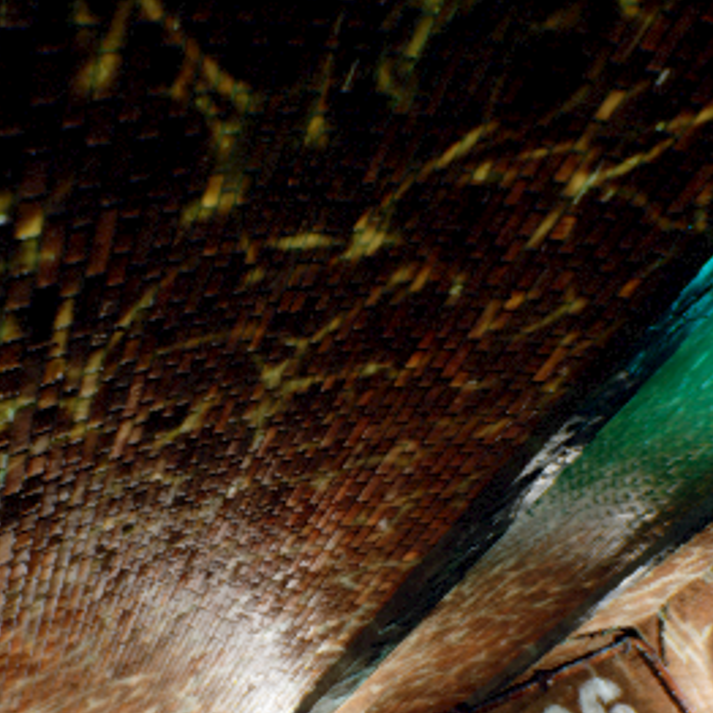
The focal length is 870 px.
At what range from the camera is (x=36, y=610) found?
4951 millimetres

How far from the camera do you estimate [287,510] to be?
578cm

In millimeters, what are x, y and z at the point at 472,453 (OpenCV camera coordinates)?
(779, 684, 6032)

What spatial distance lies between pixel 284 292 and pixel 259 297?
129 mm

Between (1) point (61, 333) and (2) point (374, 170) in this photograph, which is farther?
(2) point (374, 170)

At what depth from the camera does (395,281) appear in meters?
4.49

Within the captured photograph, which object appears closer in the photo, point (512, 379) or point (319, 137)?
point (319, 137)

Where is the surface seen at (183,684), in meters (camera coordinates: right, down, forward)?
(-1.58, 2.98, 7.44)

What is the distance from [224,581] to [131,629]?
0.77m

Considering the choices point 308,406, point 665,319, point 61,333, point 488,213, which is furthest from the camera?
point 665,319

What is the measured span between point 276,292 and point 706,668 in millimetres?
15342

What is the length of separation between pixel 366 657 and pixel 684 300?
14.9 ft

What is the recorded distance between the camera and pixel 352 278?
14.1 ft

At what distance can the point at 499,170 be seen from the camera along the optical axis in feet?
13.9

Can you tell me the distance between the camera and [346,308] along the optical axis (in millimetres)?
4455

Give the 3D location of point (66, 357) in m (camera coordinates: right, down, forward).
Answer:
(-1.18, 0.01, 3.51)

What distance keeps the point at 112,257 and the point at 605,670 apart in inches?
685

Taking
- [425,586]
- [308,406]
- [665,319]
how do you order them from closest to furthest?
[308,406] < [665,319] < [425,586]

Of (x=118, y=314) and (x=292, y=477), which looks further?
(x=292, y=477)

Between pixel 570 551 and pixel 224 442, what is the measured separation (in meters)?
6.95

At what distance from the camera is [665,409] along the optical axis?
8.31 m

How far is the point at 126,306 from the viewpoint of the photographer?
3546 mm

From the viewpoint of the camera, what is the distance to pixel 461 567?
725 centimetres
